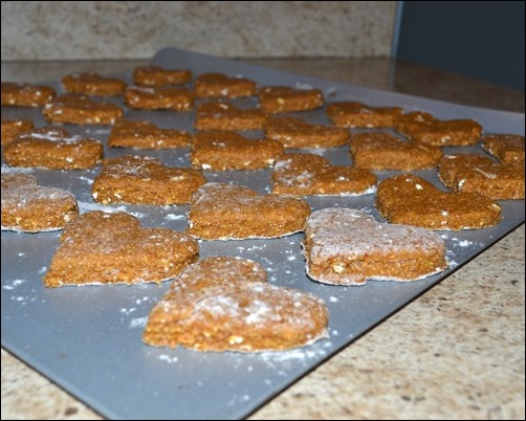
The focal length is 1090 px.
how long is the thing, the cut-out cookie shape at x=233, y=311 -> 2.4 in.
So how far away from us is the cut-out cookie shape at x=233, y=311 in this picture? -> 14.8 in.
